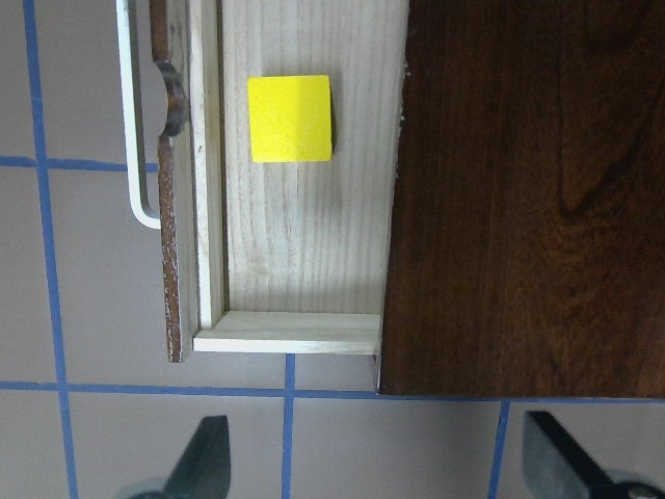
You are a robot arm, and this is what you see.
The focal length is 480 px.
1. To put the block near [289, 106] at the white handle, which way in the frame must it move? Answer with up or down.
down
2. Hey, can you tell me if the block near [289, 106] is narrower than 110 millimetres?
Yes.
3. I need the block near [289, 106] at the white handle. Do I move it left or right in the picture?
left
